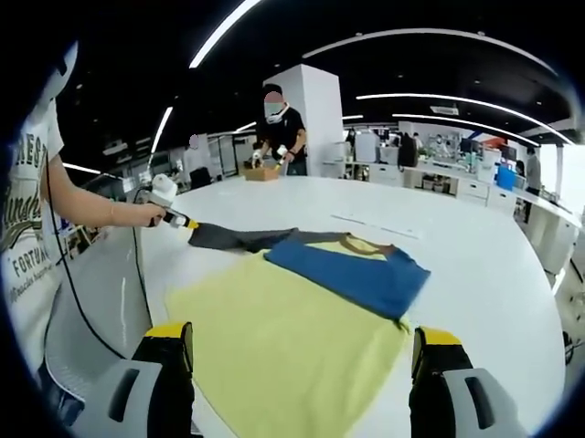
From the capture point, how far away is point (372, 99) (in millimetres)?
4115

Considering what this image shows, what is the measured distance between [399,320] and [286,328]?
15.8 cm

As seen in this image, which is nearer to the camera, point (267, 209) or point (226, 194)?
point (267, 209)

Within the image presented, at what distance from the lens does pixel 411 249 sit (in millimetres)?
395

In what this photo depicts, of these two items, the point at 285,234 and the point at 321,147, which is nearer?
the point at 285,234

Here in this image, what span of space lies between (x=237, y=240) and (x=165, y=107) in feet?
15.219

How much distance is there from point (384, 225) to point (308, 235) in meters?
0.223

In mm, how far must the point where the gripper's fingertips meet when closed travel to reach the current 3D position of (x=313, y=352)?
117

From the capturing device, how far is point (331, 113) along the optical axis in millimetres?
2759

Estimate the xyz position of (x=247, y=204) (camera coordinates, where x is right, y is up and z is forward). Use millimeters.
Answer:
(-239, 146, 840)

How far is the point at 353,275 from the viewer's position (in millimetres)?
334

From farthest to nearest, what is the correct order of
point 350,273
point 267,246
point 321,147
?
point 321,147, point 267,246, point 350,273

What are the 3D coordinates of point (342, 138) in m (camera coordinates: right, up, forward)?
(0.742, 1.765, 3.066)

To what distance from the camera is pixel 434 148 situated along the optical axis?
4.048 metres

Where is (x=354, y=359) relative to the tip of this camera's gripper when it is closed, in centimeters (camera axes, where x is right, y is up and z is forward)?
(5.2, -8.9, 6.1)

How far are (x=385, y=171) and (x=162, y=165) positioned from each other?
5.561 metres

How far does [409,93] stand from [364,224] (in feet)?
16.387

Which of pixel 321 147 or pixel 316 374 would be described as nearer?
pixel 316 374

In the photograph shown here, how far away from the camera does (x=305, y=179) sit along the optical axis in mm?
1310

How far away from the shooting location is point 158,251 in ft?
1.618

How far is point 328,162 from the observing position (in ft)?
8.811

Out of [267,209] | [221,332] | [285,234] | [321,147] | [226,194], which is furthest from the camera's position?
[321,147]

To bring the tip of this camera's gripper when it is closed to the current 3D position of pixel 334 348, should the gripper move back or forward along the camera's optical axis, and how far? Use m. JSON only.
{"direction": "forward", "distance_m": 0.081}

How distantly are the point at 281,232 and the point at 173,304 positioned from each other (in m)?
0.341

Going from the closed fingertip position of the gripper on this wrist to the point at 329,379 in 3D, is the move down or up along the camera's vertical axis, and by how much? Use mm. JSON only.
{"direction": "down", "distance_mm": 102}

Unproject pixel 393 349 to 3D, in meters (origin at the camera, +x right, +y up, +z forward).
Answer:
(0.115, -0.139, 0.190)

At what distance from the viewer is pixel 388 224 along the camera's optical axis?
0.527m
